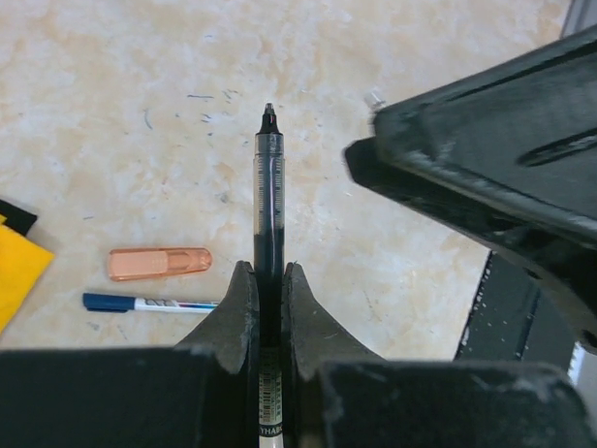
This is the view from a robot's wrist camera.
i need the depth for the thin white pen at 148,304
34.2 centimeters.
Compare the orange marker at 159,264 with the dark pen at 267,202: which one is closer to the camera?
The dark pen.
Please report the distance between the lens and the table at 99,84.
37.3 centimeters.
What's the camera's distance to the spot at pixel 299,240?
39.4 centimeters.
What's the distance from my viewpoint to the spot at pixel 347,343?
8.1 centimeters.
